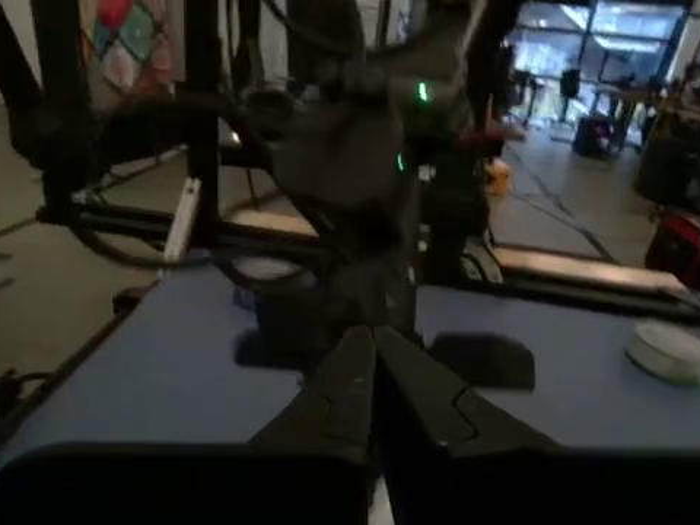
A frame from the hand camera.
Query: Could you estimate how far point (279, 153) is from the camera?
Result: 23.8 centimeters
Query: Could you estimate how far point (85, 439) is from the camera?
Result: 36.7 centimeters
Query: Could you estimate how far point (611, 38) is from the camera?
Result: 465.3 centimeters
Query: Could you estimate how far point (260, 255) is from the camera?
Result: 69.7 centimeters
Query: Could you estimate how far point (677, 232) is from the camera?
Result: 283.4 centimeters
